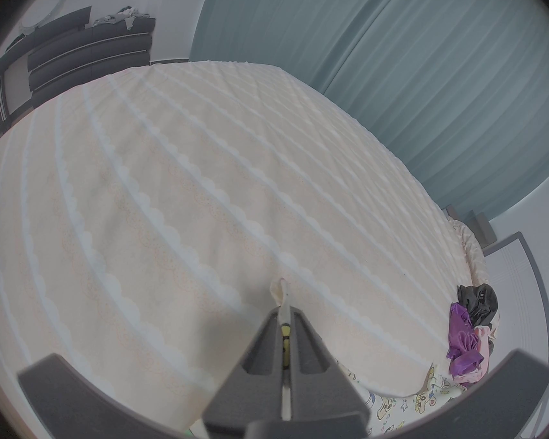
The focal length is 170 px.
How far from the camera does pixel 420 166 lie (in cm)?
94.0

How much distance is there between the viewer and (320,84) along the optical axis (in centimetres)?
99.9

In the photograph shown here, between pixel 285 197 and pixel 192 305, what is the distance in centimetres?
18.9

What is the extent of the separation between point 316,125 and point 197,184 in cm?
43.0

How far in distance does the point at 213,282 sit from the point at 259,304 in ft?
0.172

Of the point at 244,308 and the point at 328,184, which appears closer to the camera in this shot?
the point at 244,308

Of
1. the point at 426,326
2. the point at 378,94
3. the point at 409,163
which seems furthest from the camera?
the point at 409,163

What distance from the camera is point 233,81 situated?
44.2 cm

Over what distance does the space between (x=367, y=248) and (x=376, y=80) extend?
1.216 meters

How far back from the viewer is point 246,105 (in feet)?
1.224

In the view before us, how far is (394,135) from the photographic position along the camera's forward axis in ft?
3.091

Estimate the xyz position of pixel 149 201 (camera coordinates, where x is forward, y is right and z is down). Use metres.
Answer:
(0.169, -0.146, -0.021)

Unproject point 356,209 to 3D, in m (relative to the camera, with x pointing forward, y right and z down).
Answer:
(0.317, 0.166, -0.022)

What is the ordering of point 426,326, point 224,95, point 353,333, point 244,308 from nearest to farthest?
point 244,308
point 353,333
point 426,326
point 224,95

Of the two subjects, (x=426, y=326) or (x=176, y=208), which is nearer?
(x=176, y=208)

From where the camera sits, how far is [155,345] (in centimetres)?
10.6

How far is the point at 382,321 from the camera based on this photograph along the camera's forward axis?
20.2 centimetres

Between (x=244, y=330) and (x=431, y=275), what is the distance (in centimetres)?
50.1

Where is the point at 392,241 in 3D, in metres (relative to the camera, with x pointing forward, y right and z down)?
(0.318, 0.262, 0.049)

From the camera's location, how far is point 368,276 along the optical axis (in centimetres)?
23.8

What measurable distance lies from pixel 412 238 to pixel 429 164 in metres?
1.017

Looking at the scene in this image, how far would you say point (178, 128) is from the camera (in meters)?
0.244

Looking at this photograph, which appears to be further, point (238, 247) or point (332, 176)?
point (332, 176)
